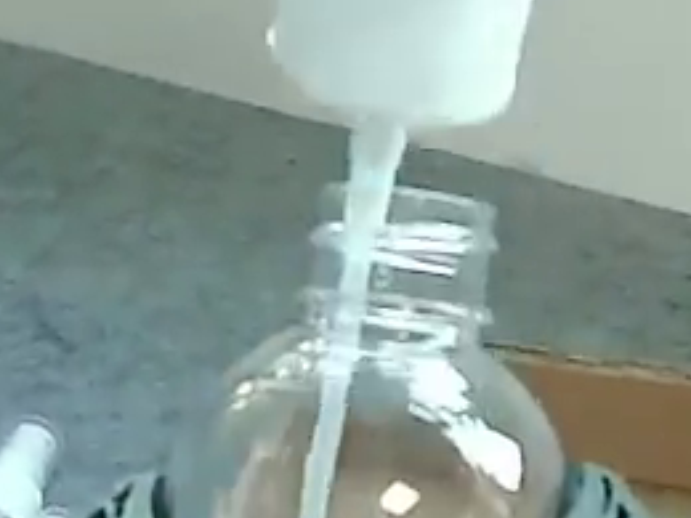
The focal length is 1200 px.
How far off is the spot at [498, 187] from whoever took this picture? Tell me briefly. Close to 20.0 inches.
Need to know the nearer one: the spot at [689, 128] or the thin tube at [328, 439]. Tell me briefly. Should be the thin tube at [328, 439].
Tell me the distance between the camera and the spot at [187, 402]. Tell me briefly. Maybe 15.2 inches.
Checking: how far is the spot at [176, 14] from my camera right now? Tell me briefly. The spot at [176, 14] sits about 22.8 inches away.
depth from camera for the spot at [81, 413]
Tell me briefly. 14.9 inches or so.
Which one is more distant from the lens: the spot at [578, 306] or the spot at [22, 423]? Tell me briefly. That's the spot at [578, 306].
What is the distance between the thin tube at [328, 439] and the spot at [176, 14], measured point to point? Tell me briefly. Roughly 19.4 inches.
